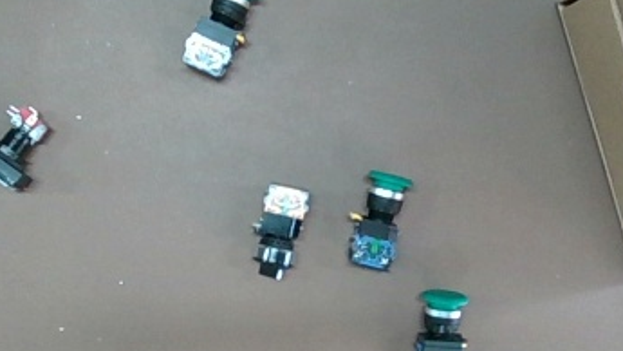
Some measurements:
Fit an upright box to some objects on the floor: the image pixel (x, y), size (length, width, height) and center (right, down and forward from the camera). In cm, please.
small toy robot: [372, 245]; [7.8, 3.9, 2.0]; [5.4, 3.8, 58.8] cm

